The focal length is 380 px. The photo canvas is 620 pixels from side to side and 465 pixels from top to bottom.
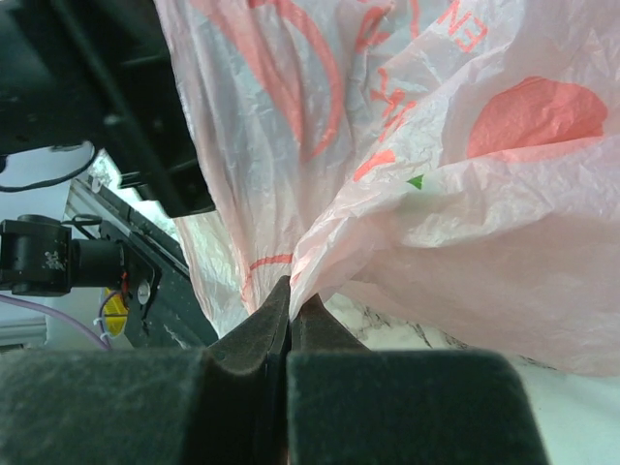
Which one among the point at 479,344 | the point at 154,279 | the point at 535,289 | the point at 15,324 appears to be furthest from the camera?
the point at 15,324

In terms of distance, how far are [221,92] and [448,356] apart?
131 millimetres

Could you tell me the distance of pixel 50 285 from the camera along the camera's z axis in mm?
424

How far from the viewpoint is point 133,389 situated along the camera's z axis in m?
0.03

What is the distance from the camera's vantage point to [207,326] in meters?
0.38

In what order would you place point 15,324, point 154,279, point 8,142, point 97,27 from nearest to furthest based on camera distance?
point 97,27, point 8,142, point 154,279, point 15,324

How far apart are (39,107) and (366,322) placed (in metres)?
0.21

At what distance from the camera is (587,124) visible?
18.2 cm

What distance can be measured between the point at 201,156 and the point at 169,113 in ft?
0.06

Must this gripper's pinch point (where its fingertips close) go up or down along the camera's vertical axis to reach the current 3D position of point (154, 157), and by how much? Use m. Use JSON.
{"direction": "up", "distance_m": 0.048}

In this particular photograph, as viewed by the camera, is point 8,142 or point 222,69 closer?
point 222,69

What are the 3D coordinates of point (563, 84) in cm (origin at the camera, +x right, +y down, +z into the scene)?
(12.2, -7.3, 18.3)

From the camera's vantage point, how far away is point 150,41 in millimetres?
124

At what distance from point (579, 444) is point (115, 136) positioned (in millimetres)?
243

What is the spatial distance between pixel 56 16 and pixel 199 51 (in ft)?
0.14

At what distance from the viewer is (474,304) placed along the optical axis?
0.648 ft

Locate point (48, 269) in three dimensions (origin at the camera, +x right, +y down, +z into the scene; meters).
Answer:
(-0.295, 0.039, 0.420)

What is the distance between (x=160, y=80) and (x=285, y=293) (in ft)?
0.28

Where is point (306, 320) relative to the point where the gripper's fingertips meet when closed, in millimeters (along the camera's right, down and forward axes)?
(4, 3, -48)

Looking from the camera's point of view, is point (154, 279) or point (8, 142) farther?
point (154, 279)

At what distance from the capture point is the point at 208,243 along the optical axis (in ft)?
0.82

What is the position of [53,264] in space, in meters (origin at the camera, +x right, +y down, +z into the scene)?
(-0.293, 0.034, 0.426)

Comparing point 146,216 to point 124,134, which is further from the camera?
point 146,216

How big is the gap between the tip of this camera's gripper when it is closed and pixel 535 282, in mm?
119

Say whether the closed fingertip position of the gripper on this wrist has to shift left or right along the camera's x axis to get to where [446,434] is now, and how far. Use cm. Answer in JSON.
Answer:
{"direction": "right", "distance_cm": 1.6}

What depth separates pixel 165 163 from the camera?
0.14 m

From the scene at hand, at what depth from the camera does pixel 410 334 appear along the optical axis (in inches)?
9.42
